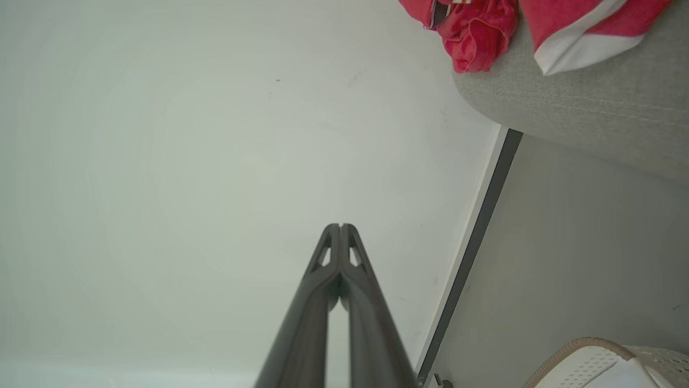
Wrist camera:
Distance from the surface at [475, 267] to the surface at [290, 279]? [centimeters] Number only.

57.2

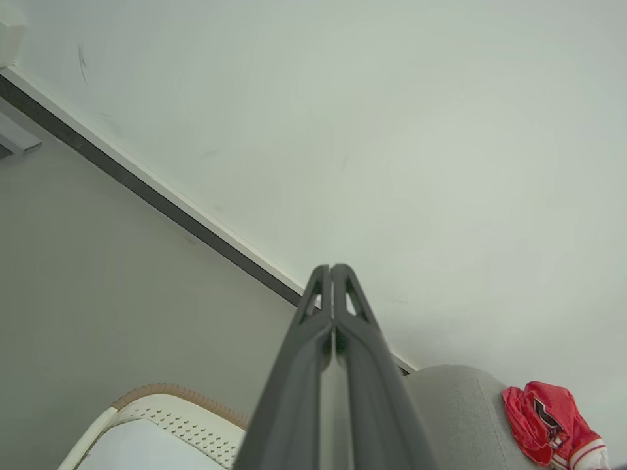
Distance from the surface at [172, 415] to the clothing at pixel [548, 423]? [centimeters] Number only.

60.7

